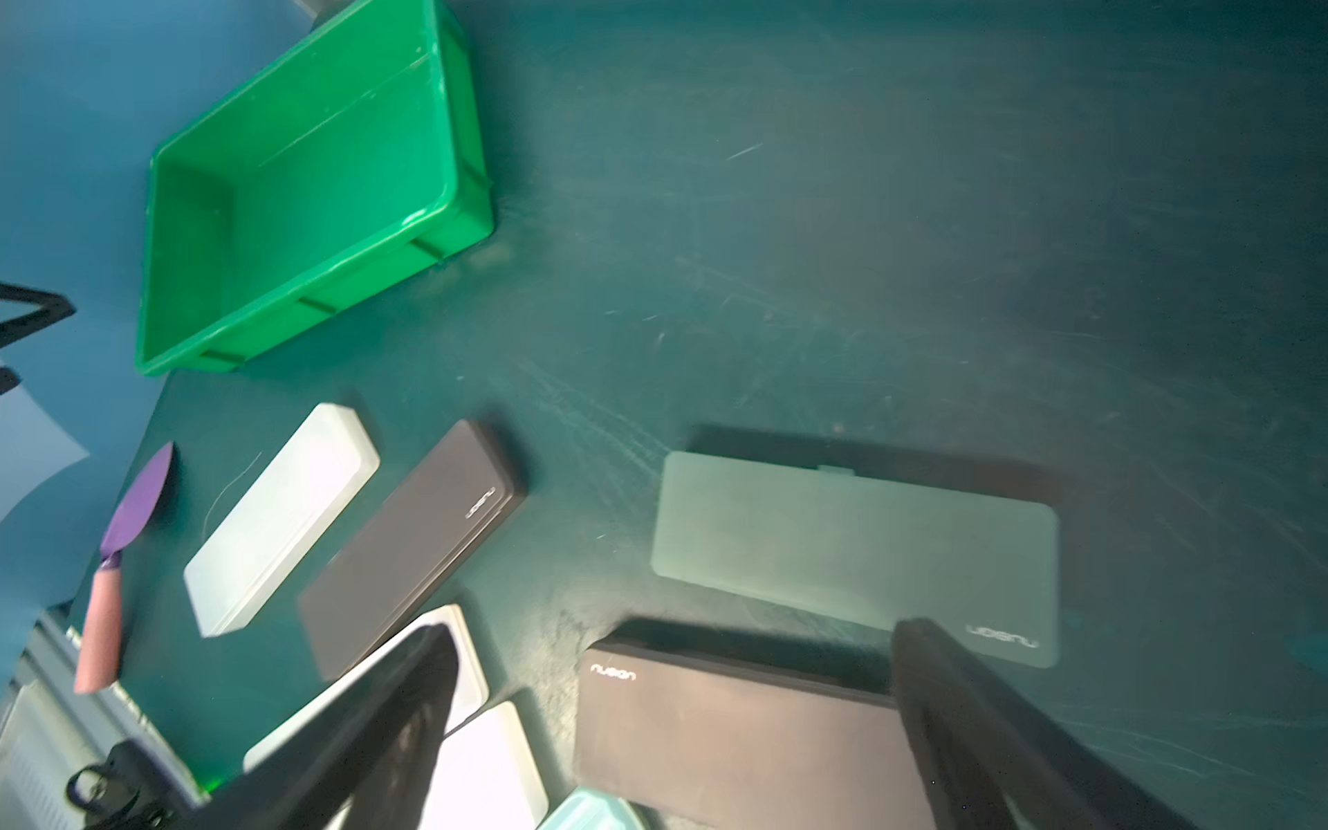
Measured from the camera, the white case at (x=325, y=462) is thirty-eight centimetres away.
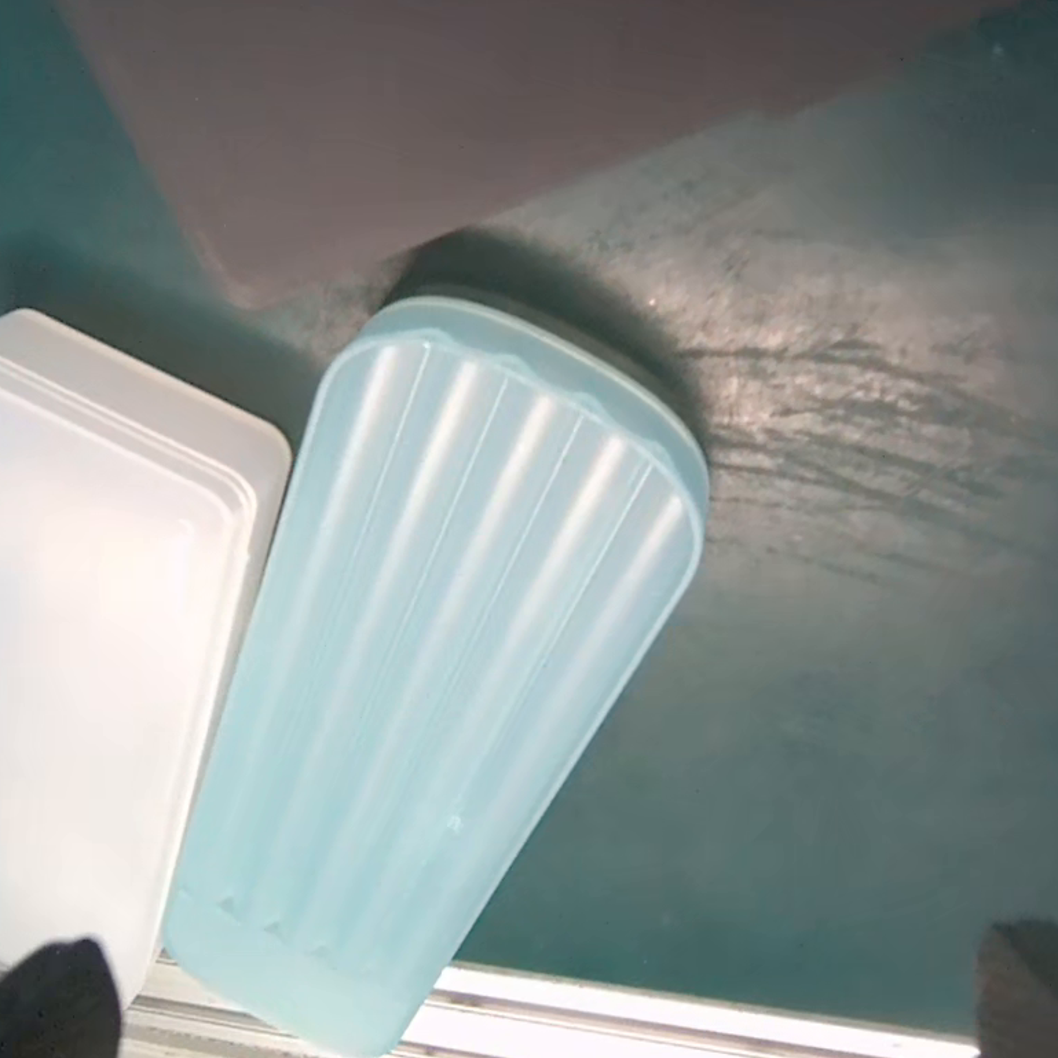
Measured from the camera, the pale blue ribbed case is seventeen centimetres away.
